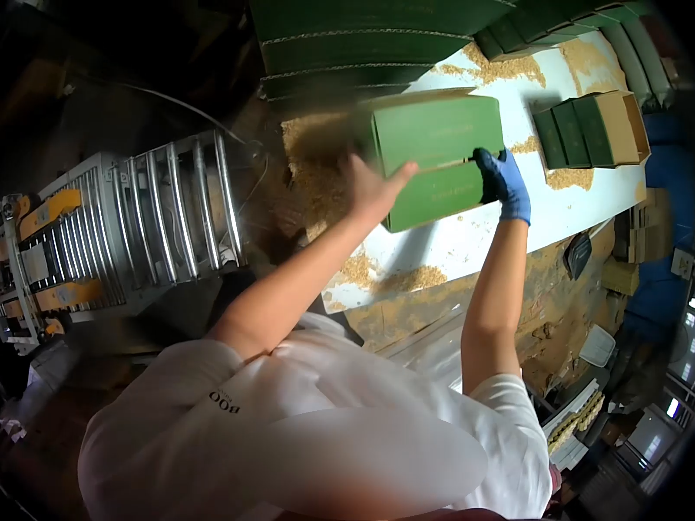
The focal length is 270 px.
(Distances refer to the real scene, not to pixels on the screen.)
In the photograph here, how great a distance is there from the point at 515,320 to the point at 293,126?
0.56 metres

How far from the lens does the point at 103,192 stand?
507 mm

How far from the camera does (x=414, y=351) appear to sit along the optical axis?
1.47 metres

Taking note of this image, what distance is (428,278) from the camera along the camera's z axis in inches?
25.84

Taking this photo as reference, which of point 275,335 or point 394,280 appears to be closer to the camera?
point 275,335

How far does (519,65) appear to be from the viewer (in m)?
0.56

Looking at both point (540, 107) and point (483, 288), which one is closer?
point (483, 288)

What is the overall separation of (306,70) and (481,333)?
0.45 meters

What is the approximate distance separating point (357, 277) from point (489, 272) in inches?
12.15

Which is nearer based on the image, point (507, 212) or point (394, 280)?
point (507, 212)

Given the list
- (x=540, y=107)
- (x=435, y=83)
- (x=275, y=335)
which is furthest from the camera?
(x=540, y=107)

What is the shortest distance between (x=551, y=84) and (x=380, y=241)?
93.4cm

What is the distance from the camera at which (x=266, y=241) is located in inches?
52.00

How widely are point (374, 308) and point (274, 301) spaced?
1.24 meters

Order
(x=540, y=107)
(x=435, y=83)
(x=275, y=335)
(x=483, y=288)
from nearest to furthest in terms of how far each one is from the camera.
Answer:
(x=275, y=335)
(x=483, y=288)
(x=435, y=83)
(x=540, y=107)

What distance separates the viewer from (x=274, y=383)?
0.763 ft

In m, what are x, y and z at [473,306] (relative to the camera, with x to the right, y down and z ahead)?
(0.211, 0.077, 0.404)

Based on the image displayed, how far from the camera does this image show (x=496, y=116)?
0.36m

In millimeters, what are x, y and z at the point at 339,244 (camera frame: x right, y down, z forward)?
(-10, -22, 366)

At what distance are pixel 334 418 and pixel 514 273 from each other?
35.2cm

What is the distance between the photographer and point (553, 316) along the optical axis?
197.9cm

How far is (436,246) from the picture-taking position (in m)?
0.65

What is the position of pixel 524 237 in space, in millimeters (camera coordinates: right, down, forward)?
(305, -37, 385)
